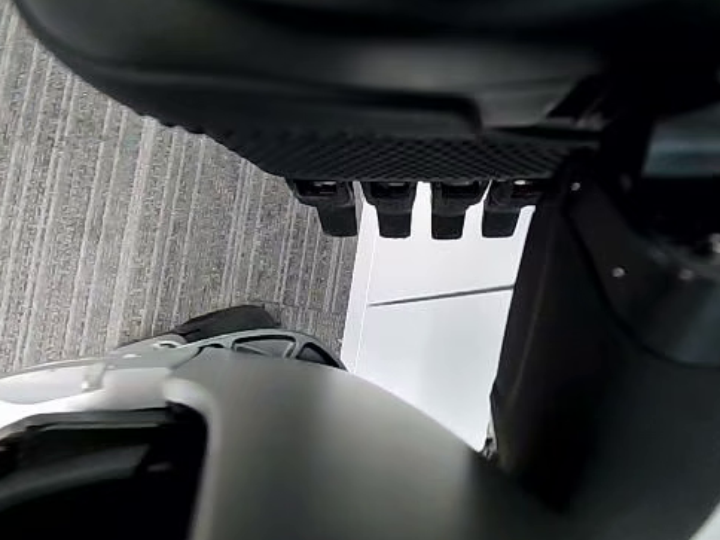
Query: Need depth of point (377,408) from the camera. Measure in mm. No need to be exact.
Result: 85 millimetres
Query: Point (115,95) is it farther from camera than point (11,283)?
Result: No
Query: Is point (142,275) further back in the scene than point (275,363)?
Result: Yes
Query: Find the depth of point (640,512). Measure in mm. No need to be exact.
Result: 50 millimetres
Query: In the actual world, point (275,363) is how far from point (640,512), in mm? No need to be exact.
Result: 88 millimetres
